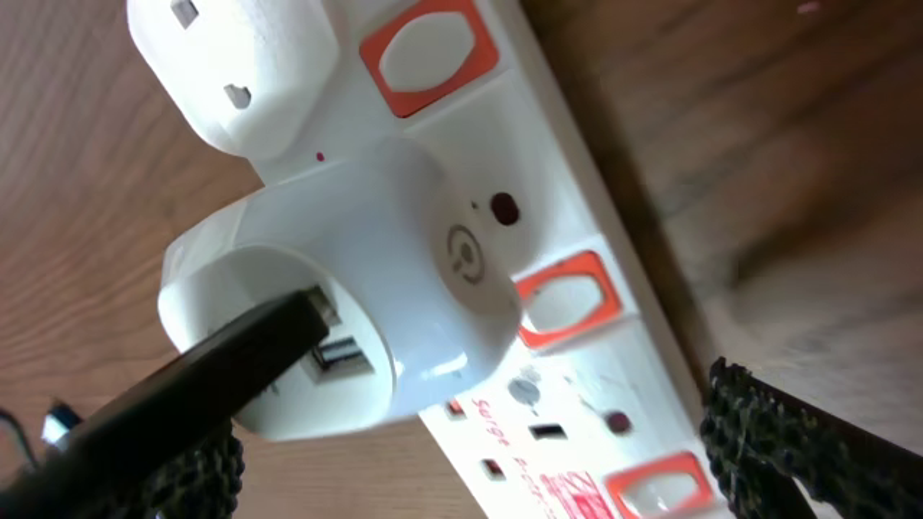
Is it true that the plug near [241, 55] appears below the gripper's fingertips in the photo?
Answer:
No.
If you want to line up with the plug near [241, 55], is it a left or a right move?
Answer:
Left.
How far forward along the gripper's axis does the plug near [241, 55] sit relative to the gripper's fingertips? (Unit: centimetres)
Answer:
Roughly 3.0 cm.
